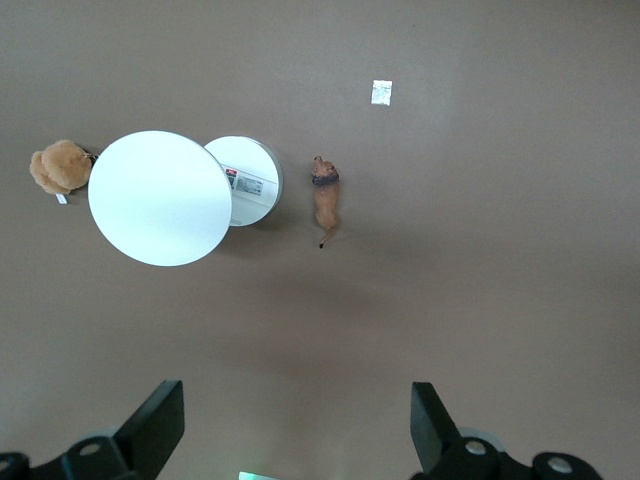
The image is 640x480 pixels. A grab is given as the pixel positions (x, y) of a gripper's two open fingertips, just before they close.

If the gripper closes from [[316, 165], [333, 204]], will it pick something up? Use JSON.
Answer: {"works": false, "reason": "finger_hits_object"}

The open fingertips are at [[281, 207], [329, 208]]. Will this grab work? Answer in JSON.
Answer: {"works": false, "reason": "slips"}

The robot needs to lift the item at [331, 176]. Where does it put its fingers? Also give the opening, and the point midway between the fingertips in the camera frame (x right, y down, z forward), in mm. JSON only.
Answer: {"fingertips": [[304, 181], [345, 188]], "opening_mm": 54, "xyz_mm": [3, -76, 497]}

